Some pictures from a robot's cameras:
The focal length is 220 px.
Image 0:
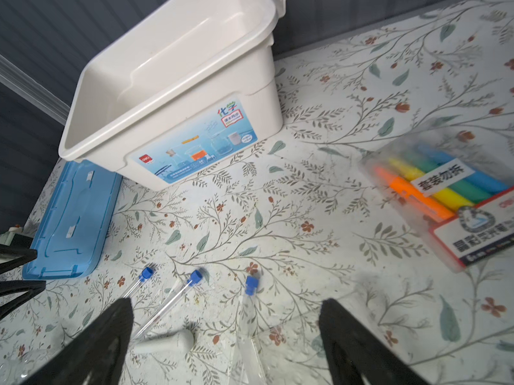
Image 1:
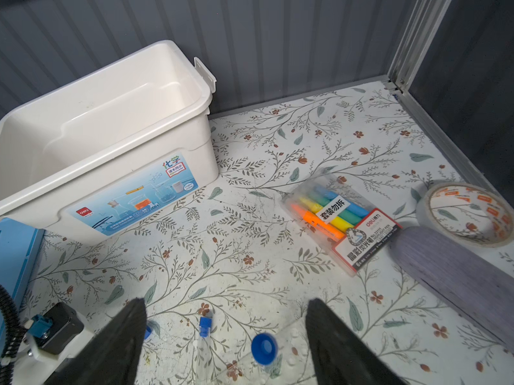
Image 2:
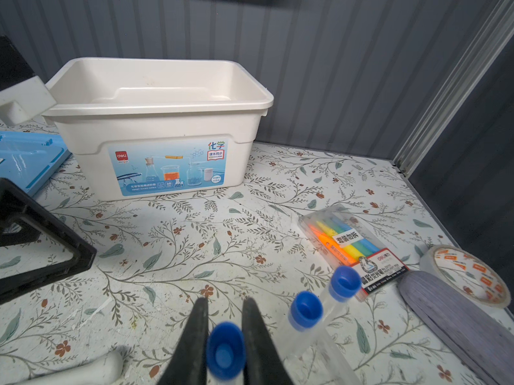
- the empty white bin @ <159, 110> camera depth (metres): 0.263
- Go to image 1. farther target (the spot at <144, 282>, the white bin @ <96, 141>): white bin @ <96, 141>
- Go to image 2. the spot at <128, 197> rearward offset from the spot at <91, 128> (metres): 0.099
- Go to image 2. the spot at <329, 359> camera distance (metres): 0.258
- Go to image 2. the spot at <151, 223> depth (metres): 0.339
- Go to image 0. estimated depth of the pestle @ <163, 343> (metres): 0.276
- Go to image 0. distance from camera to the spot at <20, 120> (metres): 0.561
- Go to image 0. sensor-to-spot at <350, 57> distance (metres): 0.390
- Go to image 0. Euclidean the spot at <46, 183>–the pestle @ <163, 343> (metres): 0.643
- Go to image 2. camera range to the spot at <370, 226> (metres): 0.427
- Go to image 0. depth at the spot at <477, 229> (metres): 0.234
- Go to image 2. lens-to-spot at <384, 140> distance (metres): 0.630
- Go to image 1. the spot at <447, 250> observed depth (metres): 0.287
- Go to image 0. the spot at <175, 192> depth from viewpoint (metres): 0.396
